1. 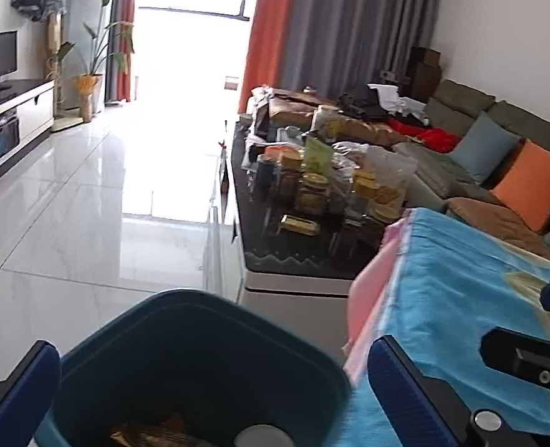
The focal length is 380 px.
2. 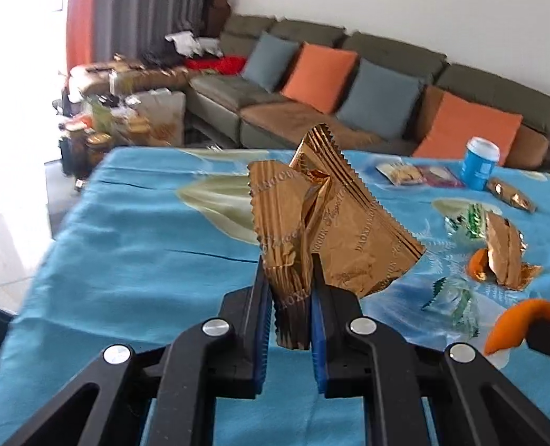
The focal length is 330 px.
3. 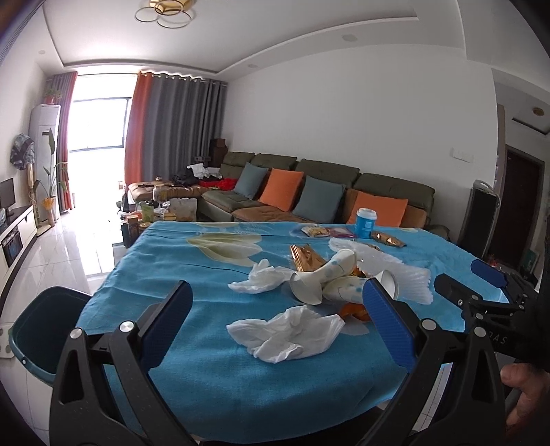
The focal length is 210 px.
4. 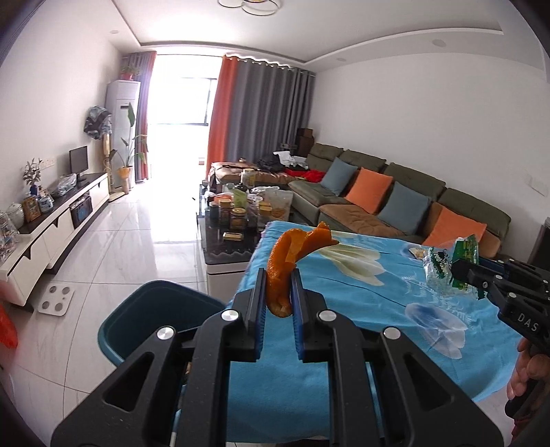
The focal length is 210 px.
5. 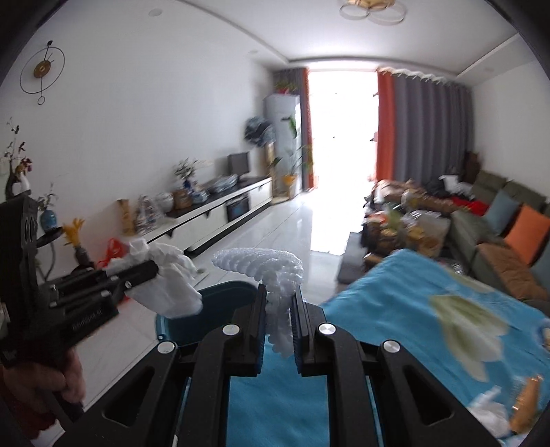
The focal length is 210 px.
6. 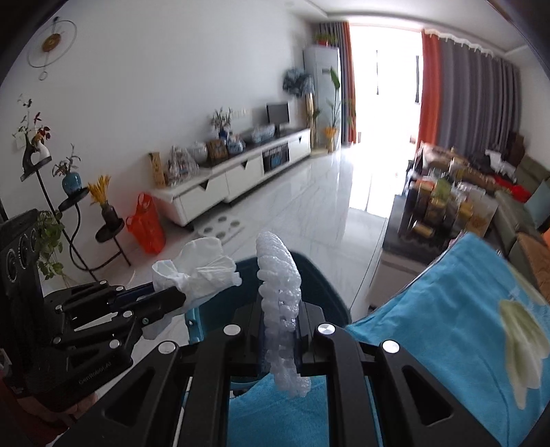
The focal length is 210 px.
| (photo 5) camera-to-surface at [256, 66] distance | 9 ft |
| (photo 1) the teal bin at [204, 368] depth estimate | 1 ft |
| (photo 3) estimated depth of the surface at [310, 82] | 7 ft |
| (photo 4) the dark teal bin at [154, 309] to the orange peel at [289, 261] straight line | 1 ft |
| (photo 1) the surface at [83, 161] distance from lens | 7 ft |
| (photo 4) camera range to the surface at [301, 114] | 12 ft |
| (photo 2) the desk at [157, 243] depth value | 1 ft |
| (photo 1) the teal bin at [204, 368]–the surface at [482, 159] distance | 8 ft |
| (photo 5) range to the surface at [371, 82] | 9 ft |
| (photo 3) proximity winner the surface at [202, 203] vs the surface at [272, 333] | the surface at [272, 333] |
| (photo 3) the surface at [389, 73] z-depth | 5 ft |
